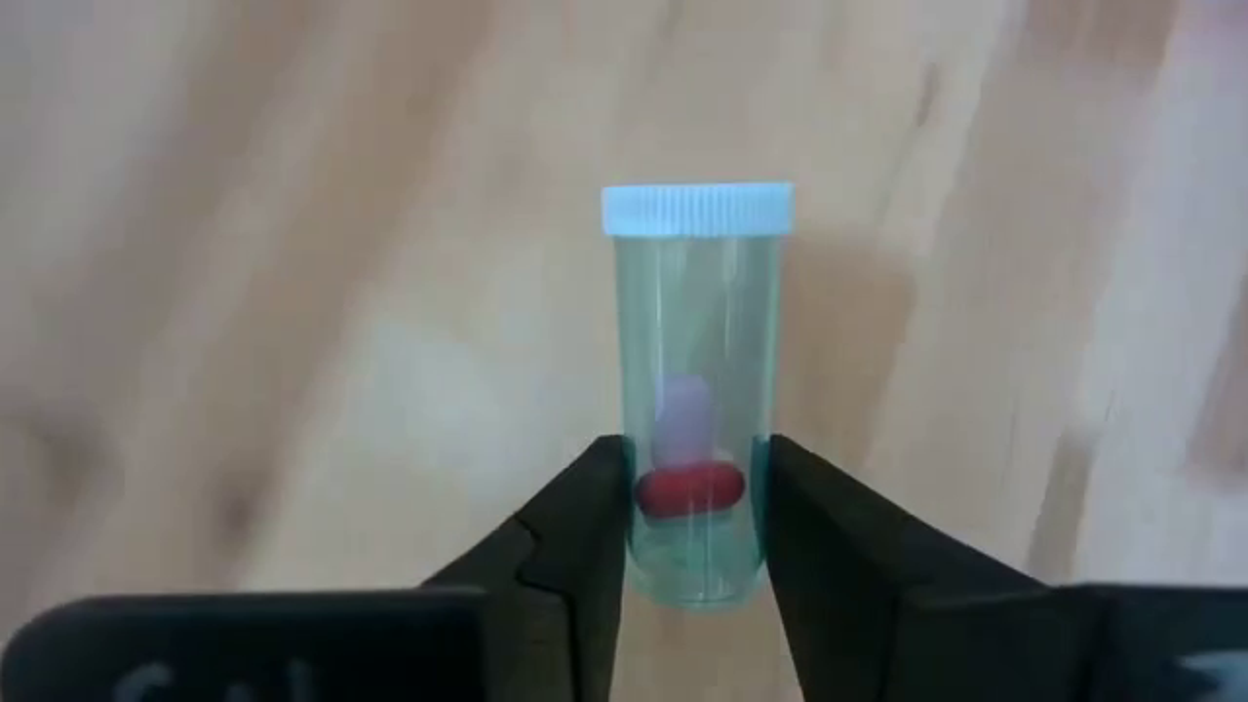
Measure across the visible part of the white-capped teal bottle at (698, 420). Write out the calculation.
True size ≈ 6.4 cm
Opposite edges: (698, 186), (698, 607)
Apparent size = 607 - 186 = 421 px
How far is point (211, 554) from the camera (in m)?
0.154
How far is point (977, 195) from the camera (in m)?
0.166
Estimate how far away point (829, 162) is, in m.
0.168
